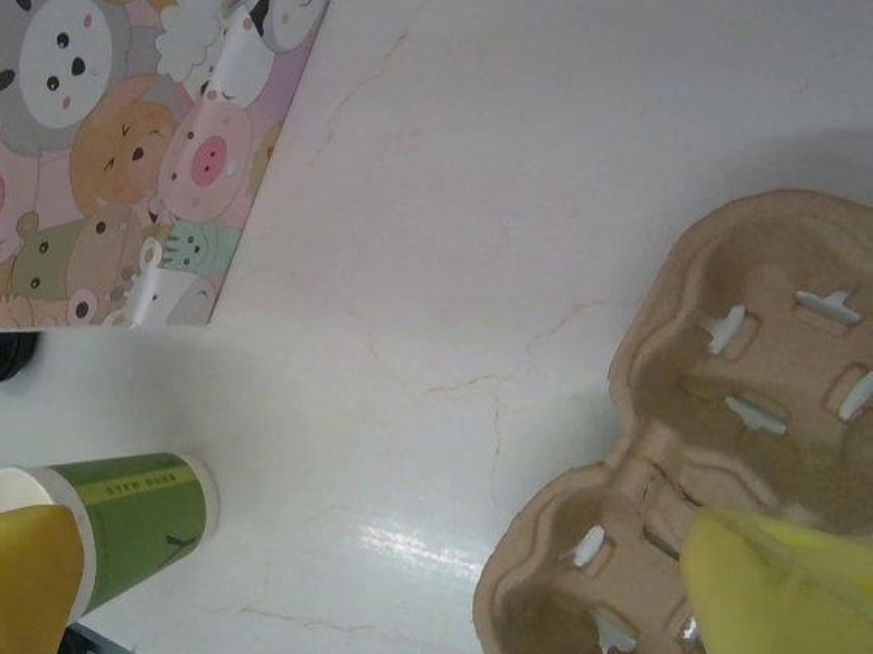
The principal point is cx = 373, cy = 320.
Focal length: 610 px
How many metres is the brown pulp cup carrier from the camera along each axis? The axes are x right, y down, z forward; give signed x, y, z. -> (0.144, 0.016, 0.235)
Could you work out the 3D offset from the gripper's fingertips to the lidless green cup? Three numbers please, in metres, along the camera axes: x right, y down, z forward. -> (-0.124, 0.069, 0.235)
